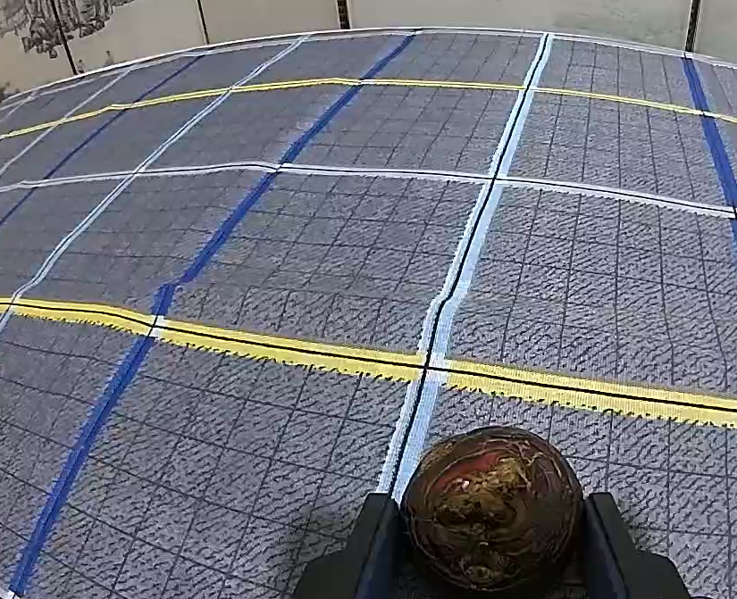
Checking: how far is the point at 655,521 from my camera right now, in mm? 109 mm
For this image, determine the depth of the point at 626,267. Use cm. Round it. 17 cm
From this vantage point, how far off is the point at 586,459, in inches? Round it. 5 in
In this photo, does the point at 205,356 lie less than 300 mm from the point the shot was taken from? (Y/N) Y
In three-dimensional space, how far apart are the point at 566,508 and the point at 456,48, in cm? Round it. 35 cm
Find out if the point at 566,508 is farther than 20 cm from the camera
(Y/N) N
